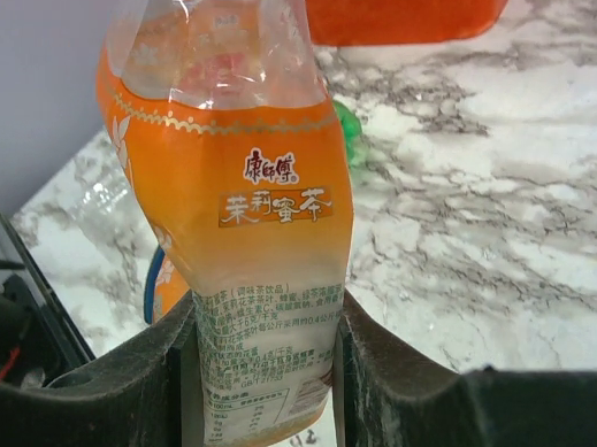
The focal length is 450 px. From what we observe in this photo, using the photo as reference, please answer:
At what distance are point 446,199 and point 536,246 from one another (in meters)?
0.080

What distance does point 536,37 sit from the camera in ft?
1.416

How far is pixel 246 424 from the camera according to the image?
0.389 ft

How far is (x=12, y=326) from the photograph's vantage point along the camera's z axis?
0.471 metres

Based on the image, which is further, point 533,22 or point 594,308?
point 533,22

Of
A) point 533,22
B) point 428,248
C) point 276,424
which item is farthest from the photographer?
point 533,22

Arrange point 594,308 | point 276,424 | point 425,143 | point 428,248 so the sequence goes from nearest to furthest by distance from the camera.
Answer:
point 276,424 < point 594,308 < point 428,248 < point 425,143

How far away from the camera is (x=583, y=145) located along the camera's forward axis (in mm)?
347

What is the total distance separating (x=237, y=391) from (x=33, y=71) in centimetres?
72.0

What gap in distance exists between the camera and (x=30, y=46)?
0.650 m

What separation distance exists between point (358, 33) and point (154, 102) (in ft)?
1.626

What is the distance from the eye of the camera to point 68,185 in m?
0.654

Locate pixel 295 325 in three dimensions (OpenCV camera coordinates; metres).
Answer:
(-0.001, 0.025, 0.109)

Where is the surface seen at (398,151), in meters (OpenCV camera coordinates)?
(0.093, -0.067, 0.422)

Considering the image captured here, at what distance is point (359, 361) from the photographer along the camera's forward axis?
84mm

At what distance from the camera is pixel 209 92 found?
8.5 cm

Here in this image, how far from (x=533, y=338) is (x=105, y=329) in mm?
386

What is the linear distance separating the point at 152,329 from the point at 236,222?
0.036 m

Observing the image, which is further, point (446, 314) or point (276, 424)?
point (446, 314)

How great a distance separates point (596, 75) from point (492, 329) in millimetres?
243

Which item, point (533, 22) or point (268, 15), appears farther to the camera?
point (533, 22)

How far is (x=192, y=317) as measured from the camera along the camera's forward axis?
11.0 cm

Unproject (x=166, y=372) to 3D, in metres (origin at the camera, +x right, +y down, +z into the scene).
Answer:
(-0.024, 0.027, 0.081)
